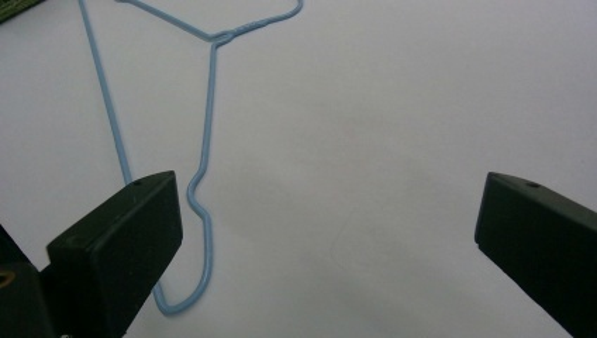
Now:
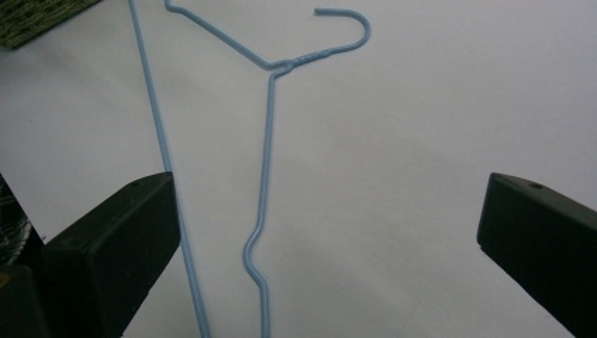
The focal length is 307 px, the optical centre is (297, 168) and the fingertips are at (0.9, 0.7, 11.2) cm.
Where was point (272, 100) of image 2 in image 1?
[214, 67]
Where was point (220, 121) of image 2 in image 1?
[165, 88]
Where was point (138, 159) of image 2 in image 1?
[87, 126]
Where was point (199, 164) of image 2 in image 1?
[145, 124]
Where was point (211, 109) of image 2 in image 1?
[157, 78]
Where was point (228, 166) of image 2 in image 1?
[173, 123]
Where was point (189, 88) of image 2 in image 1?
[136, 63]
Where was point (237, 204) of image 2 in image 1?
[181, 154]
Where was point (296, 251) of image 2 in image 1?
[237, 185]
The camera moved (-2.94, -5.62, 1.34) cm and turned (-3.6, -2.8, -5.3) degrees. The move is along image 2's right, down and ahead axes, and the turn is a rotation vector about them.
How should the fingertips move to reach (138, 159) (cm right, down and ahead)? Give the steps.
Match in image 1: (87, 126)
Lens distortion: small
Without the rotation = (87, 126) rotated by (3.6, 2.8, 5.3) degrees = (111, 90)
Shift in y = 90 - 159 = -69 px
Pixels from centre = 90 - 168 = -78 px
Depth = (focal length * move down - pixels from centre * move ahead) / shift = (307 * (-5.62) - (-78) * 1.34) / (-69) = (-1725.34 - (-104.52)) / (-69) = -1620.82 / (-69) = 23.5 cm
Right of the camera = (x - centre x) * depth / focal length = (138 - 297) * 23.5 / 307 = -12.2 cm
Down from the camera = (y - centre y) * depth / focal length = (159 - 168) * 23.5 / 307 = -0.7 cm
Offset = (right, down, depth) - fingertips = (-12.2, -0.7, 23.5) - (0.9, 0.7, 11.2) = (-13.1, -1.4, 12.3) cm
Would closing now pinch that exact spot? no
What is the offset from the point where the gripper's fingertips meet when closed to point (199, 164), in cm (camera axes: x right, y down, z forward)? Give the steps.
Match in image 1: (145, 124)
Lens distortion: small
Without the rotation = (145, 124) rotated by (3.6, 2.8, 5.3) degrees = (167, 92)
Shift in y = 92 - 164 = -72 px
Pixels from centre = 92 - 168 = -76 px
Depth = (focal length * move down - pixels from centre * move ahead) / shift = (307 * (-5.62) - (-76) * 1.34) / (-72) = (-1725.34 - (-101.84)) / (-72) = -1623.5 / (-72) = 22.5 cm
Right of the camera = (x - centre x) * depth / focal length = (199 - 297) * 22.5 / 307 = -7.2 cm
Down from the camera = (y - centre y) * depth / focal length = (164 - 168) * 22.5 / 307 = -0.3 cm
Offset = (right, down, depth) - fingertips = (-7.2, -0.3, 22.5) - (0.9, 0.7, 11.2) = (-8.1, -1.0, 11.3) cm
Would closing now pinch that exact spot? no
